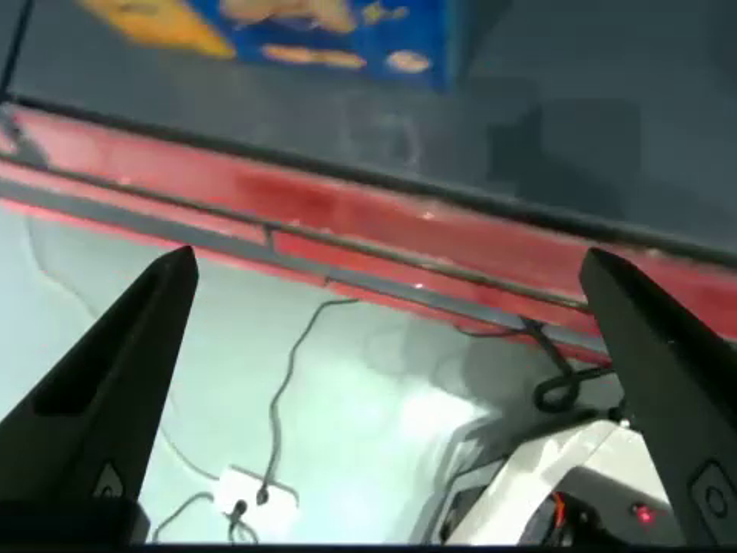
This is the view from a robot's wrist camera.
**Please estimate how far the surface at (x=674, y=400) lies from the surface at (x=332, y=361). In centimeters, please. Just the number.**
106.7

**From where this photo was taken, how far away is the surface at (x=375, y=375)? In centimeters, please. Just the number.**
111.7

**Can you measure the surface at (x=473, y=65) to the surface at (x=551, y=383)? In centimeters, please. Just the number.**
94.4

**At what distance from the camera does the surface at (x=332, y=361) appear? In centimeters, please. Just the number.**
113.2

